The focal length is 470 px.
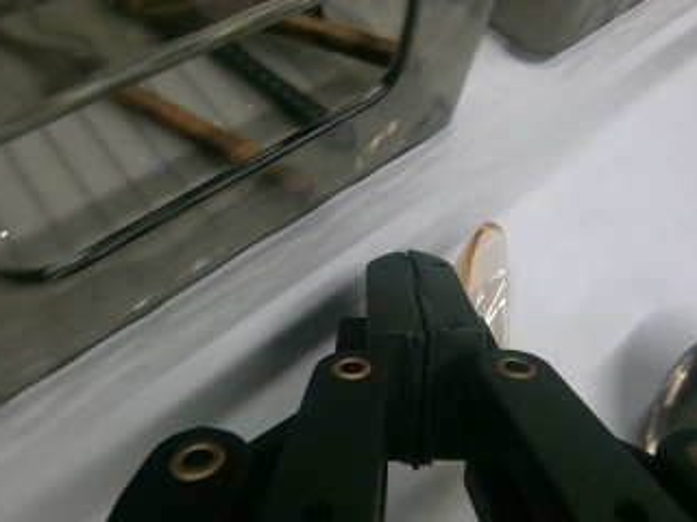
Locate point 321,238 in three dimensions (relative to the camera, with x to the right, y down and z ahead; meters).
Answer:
(-0.007, -0.006, 0.126)

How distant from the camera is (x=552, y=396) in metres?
0.062

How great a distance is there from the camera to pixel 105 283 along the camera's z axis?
92mm

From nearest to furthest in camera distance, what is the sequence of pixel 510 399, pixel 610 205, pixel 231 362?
pixel 510 399 → pixel 231 362 → pixel 610 205

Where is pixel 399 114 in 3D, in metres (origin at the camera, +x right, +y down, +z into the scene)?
(0.013, -0.037, 0.118)

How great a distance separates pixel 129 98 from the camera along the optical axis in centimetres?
13.7

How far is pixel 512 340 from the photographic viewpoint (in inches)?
4.52

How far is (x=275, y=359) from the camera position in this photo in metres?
0.111

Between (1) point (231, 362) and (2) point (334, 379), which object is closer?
(2) point (334, 379)

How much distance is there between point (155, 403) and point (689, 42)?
0.692 ft

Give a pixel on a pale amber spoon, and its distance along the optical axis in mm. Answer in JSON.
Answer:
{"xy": [486, 279], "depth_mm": 120}

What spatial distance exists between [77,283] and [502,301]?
3.69 inches

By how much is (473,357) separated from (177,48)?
0.204 ft

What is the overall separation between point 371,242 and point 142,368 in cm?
6.3

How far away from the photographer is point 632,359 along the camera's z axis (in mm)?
116

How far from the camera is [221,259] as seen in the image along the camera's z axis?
116mm

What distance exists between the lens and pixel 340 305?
0.118 metres

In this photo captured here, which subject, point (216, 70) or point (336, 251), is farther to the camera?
point (216, 70)
